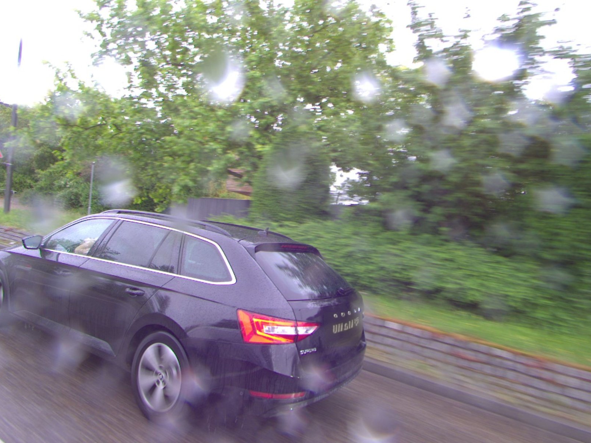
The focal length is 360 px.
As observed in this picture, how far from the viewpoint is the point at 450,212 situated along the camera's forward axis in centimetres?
658

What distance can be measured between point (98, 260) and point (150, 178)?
15.4m

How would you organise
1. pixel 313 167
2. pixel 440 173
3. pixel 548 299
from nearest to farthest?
1. pixel 548 299
2. pixel 440 173
3. pixel 313 167

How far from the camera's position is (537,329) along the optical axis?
529 centimetres

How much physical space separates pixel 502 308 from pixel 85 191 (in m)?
29.5

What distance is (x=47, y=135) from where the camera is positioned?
1261cm

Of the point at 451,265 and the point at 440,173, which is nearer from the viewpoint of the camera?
the point at 451,265

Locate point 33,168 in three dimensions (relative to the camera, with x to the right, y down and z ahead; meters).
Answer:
(-25.55, -4.94, 36.13)

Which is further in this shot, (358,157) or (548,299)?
(358,157)

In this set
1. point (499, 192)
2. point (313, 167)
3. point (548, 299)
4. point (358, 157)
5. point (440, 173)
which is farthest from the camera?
point (313, 167)

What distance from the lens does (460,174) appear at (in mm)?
6156

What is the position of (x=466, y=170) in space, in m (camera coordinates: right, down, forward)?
(3.07, -0.88, 6.50)

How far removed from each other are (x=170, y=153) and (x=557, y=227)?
10.5 m

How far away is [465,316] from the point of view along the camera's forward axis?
5.54m

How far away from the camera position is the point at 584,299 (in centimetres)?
530

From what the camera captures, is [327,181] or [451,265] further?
[327,181]

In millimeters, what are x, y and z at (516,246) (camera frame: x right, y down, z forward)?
(3716, 398, 6035)

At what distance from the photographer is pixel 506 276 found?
221 inches

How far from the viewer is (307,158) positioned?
358 inches

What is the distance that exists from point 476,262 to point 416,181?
6.08ft

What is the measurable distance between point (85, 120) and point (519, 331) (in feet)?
51.3

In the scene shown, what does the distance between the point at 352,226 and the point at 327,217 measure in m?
1.26

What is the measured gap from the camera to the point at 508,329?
17.0 feet
